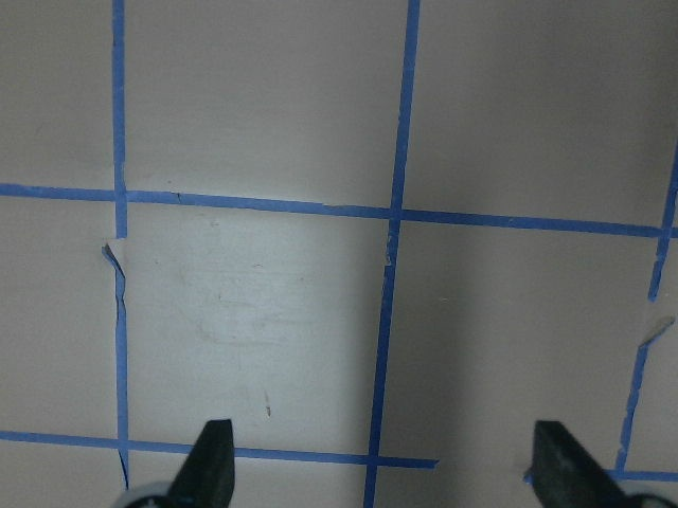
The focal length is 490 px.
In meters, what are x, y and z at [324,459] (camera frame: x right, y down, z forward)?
(-0.017, 0.198, 0.477)

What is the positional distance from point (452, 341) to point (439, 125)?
0.195 meters

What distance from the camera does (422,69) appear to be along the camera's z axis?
41.1cm

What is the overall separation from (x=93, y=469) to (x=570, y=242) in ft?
1.641

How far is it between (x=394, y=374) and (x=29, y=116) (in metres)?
0.394

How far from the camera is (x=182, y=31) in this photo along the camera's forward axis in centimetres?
40.6

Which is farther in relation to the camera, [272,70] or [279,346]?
[279,346]

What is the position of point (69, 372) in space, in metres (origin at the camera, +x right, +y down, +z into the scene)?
(-0.256, 0.109, 0.461)

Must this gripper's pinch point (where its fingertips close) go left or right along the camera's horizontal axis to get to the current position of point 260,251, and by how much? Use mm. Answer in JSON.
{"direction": "left", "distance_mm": 86}

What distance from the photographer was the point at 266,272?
0.444 metres

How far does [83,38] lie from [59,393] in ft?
1.053

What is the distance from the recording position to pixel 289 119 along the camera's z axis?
0.419 metres

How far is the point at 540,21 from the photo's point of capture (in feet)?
1.328

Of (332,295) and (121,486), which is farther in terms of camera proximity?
(121,486)

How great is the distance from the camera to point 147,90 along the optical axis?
16.34 inches

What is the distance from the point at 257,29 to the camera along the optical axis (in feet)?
1.330

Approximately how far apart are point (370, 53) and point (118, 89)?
0.215 meters

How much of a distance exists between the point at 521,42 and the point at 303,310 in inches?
11.66

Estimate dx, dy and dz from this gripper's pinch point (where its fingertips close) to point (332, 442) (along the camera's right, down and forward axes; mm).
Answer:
(-22, 123, 314)

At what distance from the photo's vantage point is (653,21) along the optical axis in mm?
405

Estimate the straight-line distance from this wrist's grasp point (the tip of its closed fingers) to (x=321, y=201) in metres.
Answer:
0.293

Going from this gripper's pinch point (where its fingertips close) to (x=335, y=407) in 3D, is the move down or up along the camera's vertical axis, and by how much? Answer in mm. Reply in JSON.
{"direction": "down", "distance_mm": 87}

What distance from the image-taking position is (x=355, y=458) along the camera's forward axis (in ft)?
1.565

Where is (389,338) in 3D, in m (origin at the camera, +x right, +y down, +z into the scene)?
(0.044, 0.076, 0.455)

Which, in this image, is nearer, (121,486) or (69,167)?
(69,167)
